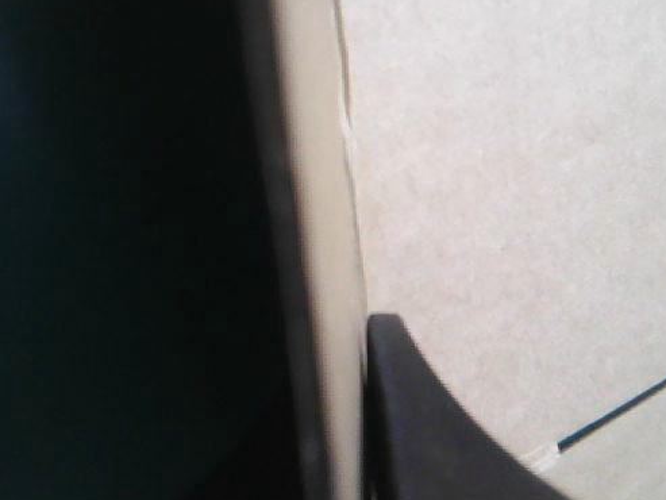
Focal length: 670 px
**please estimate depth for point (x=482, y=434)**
8.1cm

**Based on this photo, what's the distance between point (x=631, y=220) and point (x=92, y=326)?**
14.7cm

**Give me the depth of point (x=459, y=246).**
16.3cm

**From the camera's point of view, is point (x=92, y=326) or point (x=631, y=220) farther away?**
point (x=631, y=220)

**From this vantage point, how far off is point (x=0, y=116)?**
10.6cm

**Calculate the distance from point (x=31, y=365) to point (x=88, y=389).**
1.1cm

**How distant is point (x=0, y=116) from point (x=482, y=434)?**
8.6cm

